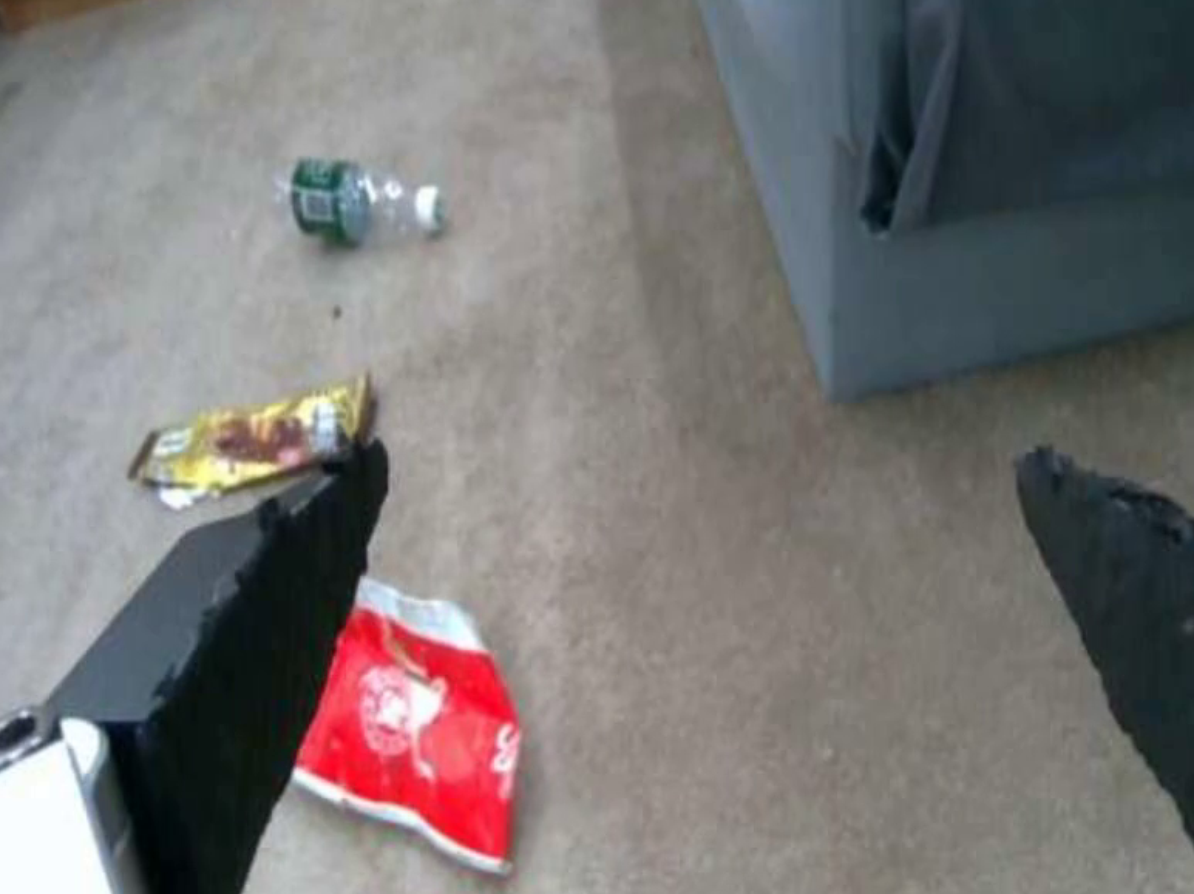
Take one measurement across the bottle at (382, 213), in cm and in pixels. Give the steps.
True span ≈ 15.9 cm
Edge pixels: (285, 185), (441, 231)
Span in pixels = √((441 − 285)² + (231 − 185)²) = 163 px
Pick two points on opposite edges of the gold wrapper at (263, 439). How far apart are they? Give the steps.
True span ≈ 21.7 cm
Edge pixels: (128, 473), (371, 413)
Span in pixels = √((371 − 128)² + (473 − 413)²) = 250 px
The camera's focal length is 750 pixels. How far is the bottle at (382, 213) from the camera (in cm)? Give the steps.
Depth = focal length × true span ÷ span in pixels = 750 × 15.9 ÷ 163 = 73.2 cm
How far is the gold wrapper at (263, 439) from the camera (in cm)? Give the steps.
Depth = focal length × true span ÷ span in pixels = 750 × 21.7 ÷ 250 = 65.1 cm
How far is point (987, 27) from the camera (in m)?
0.342
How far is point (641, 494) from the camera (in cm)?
54.3
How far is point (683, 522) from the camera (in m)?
0.523
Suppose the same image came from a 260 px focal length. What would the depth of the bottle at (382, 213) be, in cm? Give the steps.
Depth = focal length × true span ÷ span in pixels = 260 × 15.9 ÷ 163 = 25.4 cm
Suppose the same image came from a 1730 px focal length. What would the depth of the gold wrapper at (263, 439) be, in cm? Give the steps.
Depth = focal length × true span ÷ span in pixels = 1730 × 21.7 ÷ 250 = 150.2 cm
